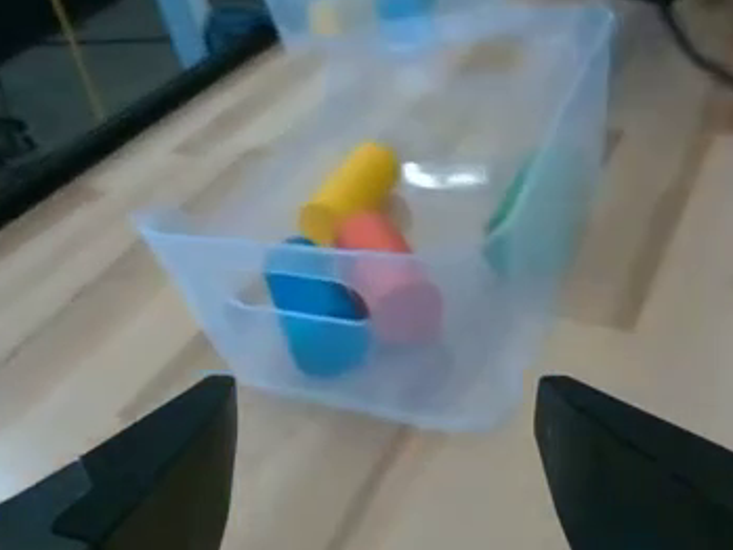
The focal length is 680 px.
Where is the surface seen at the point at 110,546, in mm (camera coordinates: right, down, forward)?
(-23, 24, 59)

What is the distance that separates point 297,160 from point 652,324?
0.247 meters

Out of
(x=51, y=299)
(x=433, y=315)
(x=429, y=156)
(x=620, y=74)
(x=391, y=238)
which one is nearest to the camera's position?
(x=433, y=315)

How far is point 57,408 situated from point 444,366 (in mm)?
168

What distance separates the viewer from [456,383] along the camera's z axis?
0.241 m

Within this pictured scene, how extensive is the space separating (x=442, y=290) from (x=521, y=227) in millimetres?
33

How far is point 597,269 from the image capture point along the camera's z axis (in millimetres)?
291

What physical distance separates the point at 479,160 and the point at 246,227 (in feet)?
0.444

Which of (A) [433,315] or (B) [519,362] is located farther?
(B) [519,362]

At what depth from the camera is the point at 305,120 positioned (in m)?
0.484

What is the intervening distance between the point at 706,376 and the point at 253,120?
0.367m

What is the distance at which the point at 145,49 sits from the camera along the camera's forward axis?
3853mm

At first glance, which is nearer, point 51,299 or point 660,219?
point 660,219

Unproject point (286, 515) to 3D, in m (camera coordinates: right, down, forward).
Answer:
(-0.026, 0.079, 0.220)

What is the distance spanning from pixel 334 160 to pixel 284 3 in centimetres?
24.0

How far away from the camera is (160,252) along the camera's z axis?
227mm

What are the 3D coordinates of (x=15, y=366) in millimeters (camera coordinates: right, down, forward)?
(-166, 43, 311)

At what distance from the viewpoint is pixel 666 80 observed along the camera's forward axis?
426mm

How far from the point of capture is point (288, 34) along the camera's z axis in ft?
1.992

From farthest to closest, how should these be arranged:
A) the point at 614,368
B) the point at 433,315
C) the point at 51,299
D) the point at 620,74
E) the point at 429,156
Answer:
the point at 620,74
the point at 429,156
the point at 51,299
the point at 614,368
the point at 433,315

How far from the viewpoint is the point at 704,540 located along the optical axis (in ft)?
0.223

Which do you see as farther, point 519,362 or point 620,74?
point 620,74

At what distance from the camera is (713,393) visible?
230mm
